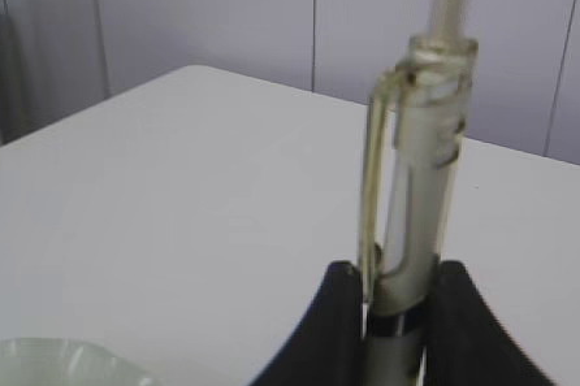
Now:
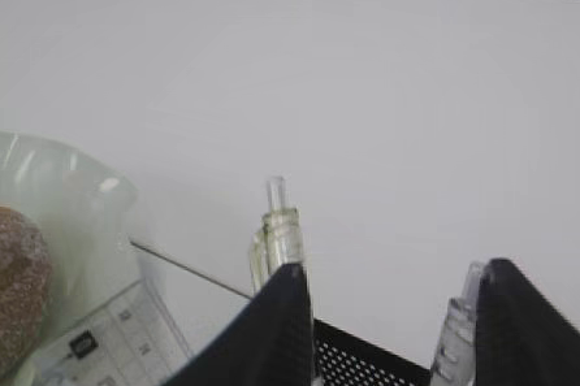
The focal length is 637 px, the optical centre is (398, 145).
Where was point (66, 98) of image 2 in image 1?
[90, 285]
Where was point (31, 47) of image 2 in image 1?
[54, 235]
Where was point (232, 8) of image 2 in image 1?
[220, 180]
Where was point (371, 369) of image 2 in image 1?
out of view
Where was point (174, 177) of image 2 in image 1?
[185, 357]
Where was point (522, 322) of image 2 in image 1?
on the gripper
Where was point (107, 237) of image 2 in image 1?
out of view
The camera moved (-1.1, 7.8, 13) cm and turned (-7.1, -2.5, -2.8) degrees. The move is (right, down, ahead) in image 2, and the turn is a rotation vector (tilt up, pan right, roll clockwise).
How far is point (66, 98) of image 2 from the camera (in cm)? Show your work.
Same point in image 1: (90, 285)
Lens distortion: small
With the camera's turn undone = (90, 285) rotated by (7.1, 2.5, 2.8) degrees = (124, 188)
Disparity in y = 188 - 98 = 90 px
Pixels from centre = 188 - 145 = 43 px
Depth = (focal length * move down - pixels from centre * move ahead) / disparity = (637 * 7.8 - 43 * 13) / 90 = (4968.6 - 559) / 90 = 4409.6 / 90 = 49.0 cm
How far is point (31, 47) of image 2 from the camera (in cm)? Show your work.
Same point in image 1: (54, 235)
Lens distortion: small
With the camera's turn undone = (54, 235) rotated by (7.1, 2.5, 2.8) degrees = (90, 139)
Disparity in y = 139 - 47 = 92 px
Pixels from centre = 139 - 145 = -6 px
Depth = (focal length * move down - pixels from centre * move ahead) / disparity = (637 * 7.8 - (-6) * 13) / 92 = (4968.6 - (-78)) / 92 = 5046.6 / 92 = 54.9 cm
